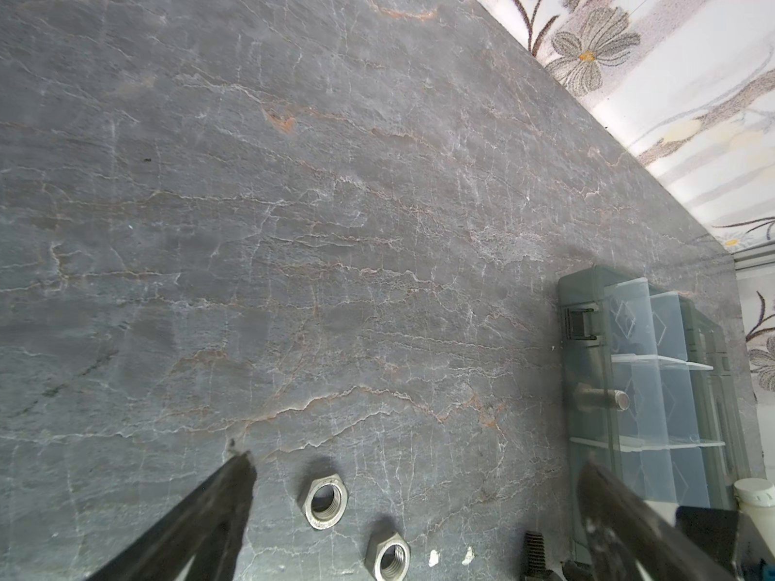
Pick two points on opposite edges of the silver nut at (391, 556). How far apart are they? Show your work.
Actual size ≈ 2.7 cm
Edges: (366, 556), (410, 556)
Size in pixels = 410 − 366 = 44 px
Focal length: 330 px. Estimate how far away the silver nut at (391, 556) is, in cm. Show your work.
Depth = focal length × actual size ÷ size in pixels = 330 × 2.7 ÷ 44 = 20.3 cm
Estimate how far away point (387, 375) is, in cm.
21.9
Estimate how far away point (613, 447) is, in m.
0.257
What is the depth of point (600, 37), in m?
0.410
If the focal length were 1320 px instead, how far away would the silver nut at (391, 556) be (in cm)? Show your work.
Depth = focal length × actual size ÷ size in pixels = 1320 × 2.7 ÷ 44 = 81.0 cm
